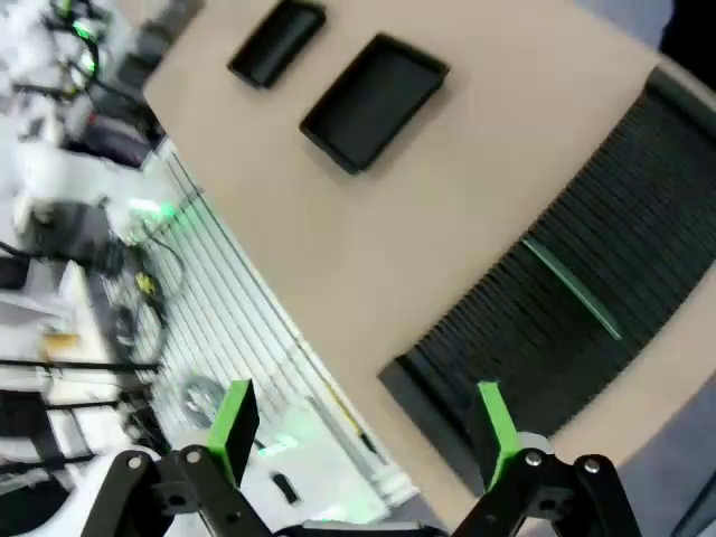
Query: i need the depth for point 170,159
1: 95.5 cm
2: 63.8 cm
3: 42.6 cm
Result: 1: 95.5 cm
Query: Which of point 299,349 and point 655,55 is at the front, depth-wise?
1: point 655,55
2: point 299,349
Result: 1: point 655,55
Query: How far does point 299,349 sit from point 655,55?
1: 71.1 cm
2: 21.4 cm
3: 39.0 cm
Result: 1: 71.1 cm
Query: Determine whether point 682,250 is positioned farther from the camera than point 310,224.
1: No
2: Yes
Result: 1: No
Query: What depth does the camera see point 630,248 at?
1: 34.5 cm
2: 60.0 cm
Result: 1: 34.5 cm
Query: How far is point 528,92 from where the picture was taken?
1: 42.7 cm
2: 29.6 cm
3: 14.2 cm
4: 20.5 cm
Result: 1: 42.7 cm
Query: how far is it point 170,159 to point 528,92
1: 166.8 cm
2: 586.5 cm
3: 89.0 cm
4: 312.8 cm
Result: 3: 89.0 cm
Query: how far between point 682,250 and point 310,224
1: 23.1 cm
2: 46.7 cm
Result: 2: 46.7 cm
